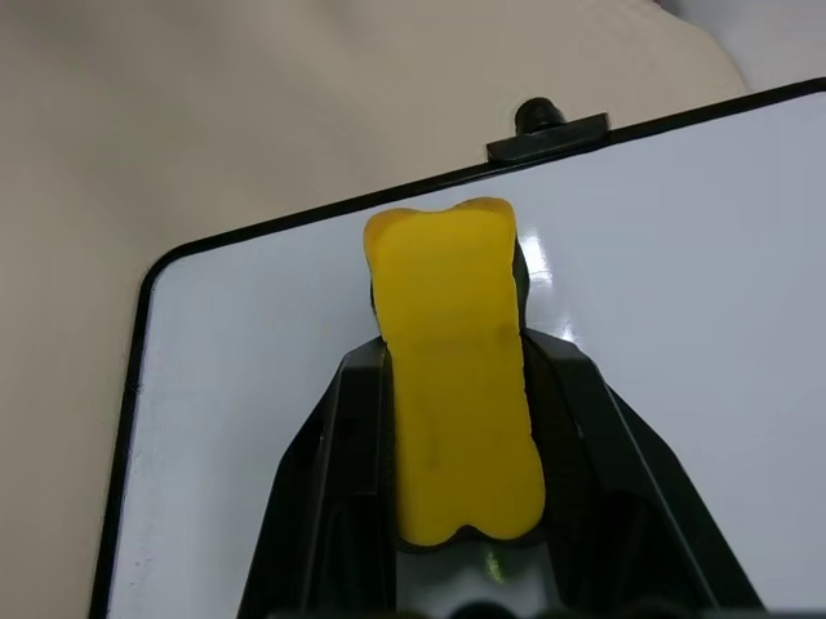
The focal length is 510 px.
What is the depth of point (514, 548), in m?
0.092
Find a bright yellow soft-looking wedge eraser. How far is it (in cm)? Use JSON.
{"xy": [469, 467], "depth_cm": 8.1}
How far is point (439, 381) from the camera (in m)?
0.086
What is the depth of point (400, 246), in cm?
9.8
